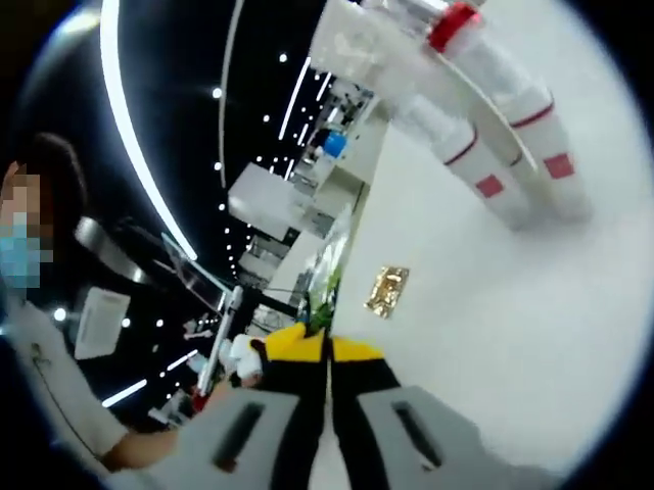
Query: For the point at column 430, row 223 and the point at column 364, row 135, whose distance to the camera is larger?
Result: The point at column 364, row 135
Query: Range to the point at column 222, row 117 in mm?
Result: Roughly 2679 mm
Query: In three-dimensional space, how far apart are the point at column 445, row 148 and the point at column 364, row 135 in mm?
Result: Roughly 2508 mm
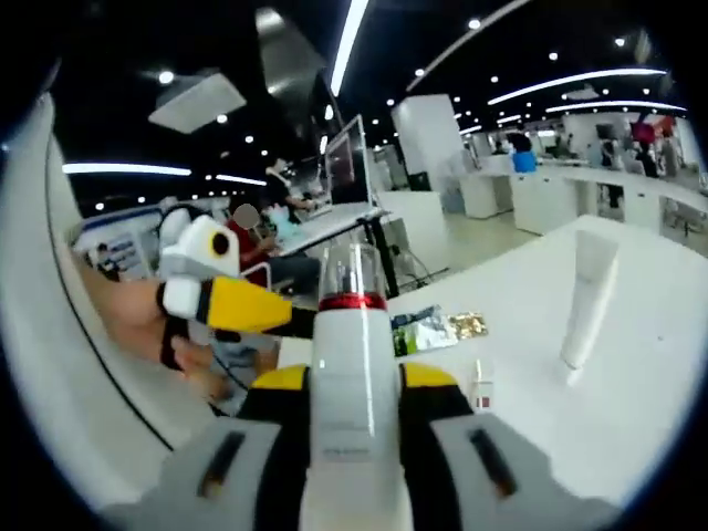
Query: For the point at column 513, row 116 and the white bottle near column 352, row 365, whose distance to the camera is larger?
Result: The point at column 513, row 116
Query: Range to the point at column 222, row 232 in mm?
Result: Roughly 198 mm
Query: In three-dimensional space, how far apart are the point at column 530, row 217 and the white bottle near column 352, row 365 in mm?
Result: Roughly 3028 mm
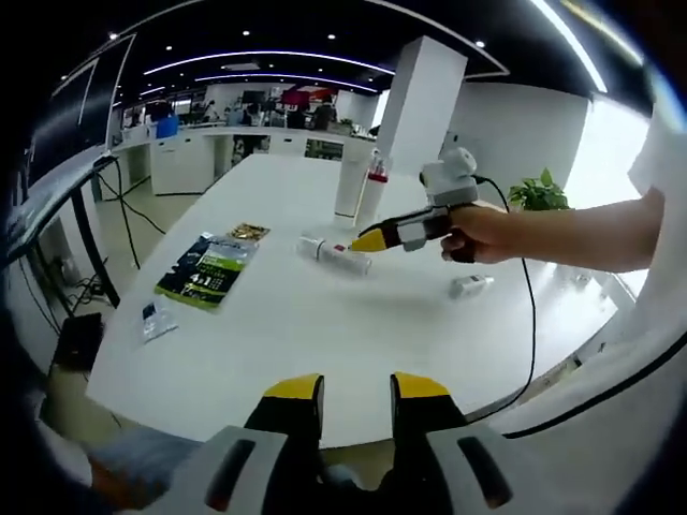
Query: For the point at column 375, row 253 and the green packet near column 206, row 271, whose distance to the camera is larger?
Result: The point at column 375, row 253
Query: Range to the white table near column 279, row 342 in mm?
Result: Roughly 227 mm
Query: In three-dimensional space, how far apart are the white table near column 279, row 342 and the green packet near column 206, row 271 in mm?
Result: Roughly 159 mm
